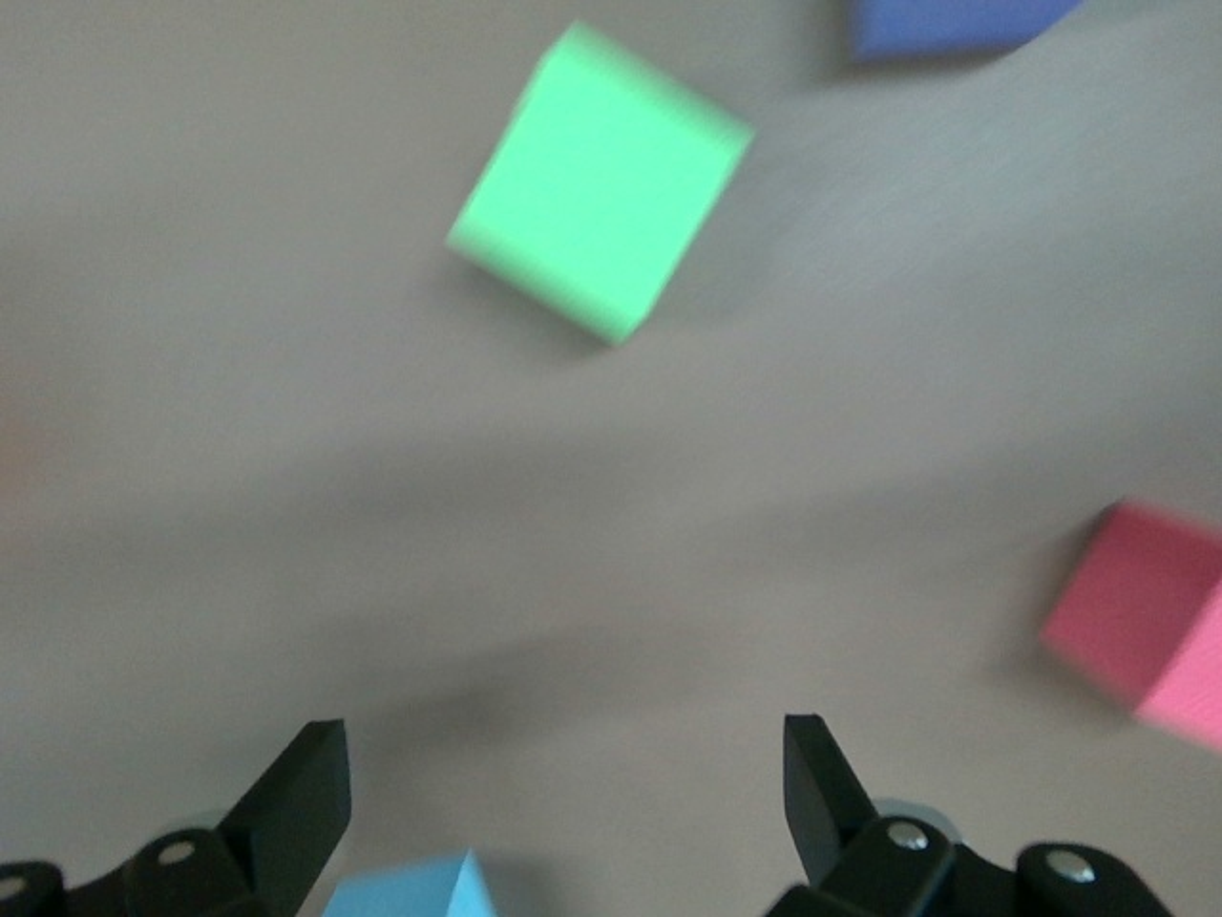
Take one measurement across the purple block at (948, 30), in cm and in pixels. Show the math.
Actual size ≈ 5.9 cm
Edges: (854, 30), (1041, 30)
Size in pixels = 1041 - 854 = 187 px
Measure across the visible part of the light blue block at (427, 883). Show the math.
Actual size ≈ 6.3 cm
Edges: (340, 883), (484, 883)
Size in pixels = 484 - 340 = 144 px
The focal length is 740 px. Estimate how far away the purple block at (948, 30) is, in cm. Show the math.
Depth = focal length * actual size / size in pixels = 740 * 5.9 / 187 = 23.3 cm
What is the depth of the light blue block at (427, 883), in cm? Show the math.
Depth = focal length * actual size / size in pixels = 740 * 6.3 / 144 = 32.4 cm
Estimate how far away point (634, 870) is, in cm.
31.1
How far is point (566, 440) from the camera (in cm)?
28.2
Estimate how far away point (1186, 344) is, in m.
0.27
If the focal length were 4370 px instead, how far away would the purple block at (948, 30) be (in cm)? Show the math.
Depth = focal length * actual size / size in pixels = 4370 * 5.9 / 187 = 137.9 cm
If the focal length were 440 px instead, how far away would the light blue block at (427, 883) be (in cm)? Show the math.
Depth = focal length * actual size / size in pixels = 440 * 6.3 / 144 = 19.2 cm
